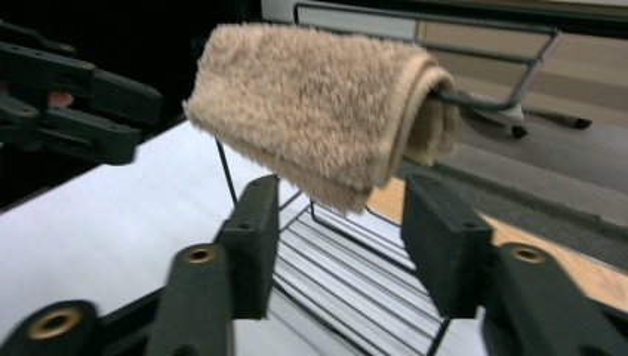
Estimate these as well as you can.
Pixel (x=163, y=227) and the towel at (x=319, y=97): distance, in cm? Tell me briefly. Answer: They're about 38.2 cm apart.
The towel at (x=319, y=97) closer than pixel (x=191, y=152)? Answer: yes
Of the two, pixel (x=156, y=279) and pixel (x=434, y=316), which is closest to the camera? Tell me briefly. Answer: Pixel (x=434, y=316), it seems.
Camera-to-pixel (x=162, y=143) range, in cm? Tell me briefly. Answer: It's about 60.2 cm away.
